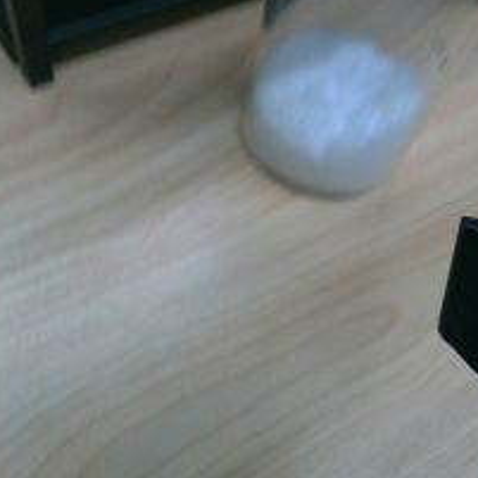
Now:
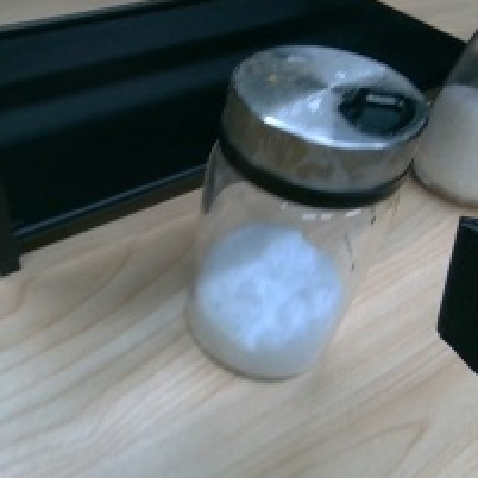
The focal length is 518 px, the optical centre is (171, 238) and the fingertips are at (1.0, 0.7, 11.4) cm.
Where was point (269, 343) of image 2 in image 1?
[340, 149]
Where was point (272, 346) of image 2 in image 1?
[342, 152]
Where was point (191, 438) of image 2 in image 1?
[246, 253]
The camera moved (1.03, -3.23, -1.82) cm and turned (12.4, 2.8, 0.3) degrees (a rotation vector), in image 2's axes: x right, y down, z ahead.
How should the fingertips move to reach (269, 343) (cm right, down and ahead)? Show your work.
Match in image 1: (340, 149)
Lens distortion: small
Corrected for the turn = (340, 149) rotated by (-12.4, -2.8, -0.3) degrees = (310, 262)
Shift in y = 262 - 343 = -81 px
Pixels from centre = 262 - 238 = 24 px
Depth = (focal length * move down - pixels from centre * move ahead) / shift = (518 * (-3.23) - 24 * (-1.82)) / (-81) = (-1673.14 - (-43.68)) / (-81) = -1629.46 / (-81) = 20.1 cm
Right of the camera = (x - centre x) * depth / focal length = (269 - 171) * 20.1 / 518 = 3.8 cm
Down from the camera = (y - centre y) * depth / focal length = (343 - 238) * 20.1 / 518 = 4.1 cm
From the fingertips = (right, down, depth) - fingertips = (3.8, 4.1, 20.1) - (1.0, 0.7, 11.4) = (2.8, 3.4, 8.7) cm
Between the fingers? no
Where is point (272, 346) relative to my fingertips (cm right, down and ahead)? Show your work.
Match in image 1: (342, 152)
Lens distortion: small
Corrected for the turn = (342, 152) rotated by (-12.4, -2.8, -0.3) degrees = (312, 265)
Shift in y = 265 - 346 = -81 px
Pixels from centre = 265 - 238 = 27 px
Depth = (focal length * move down - pixels from centre * move ahead) / shift = (518 * (-3.23) - 27 * (-1.82)) / (-81) = (-1673.14 - (-49.14)) / (-81) = -1624 / (-81) = 20.0 cm
Right of the camera = (x - centre x) * depth / focal length = (272 - 171) * 20.0 / 518 = 3.9 cm
Down from the camera = (y - centre y) * depth / focal length = (346 - 238) * 20.0 / 518 = 4.2 cm
From the fingertips = (right, down, depth) - fingertips = (3.9, 4.2, 20.0) - (1.0, 0.7, 11.4) = (2.9, 3.5, 8.6) cm
Between the fingers? no
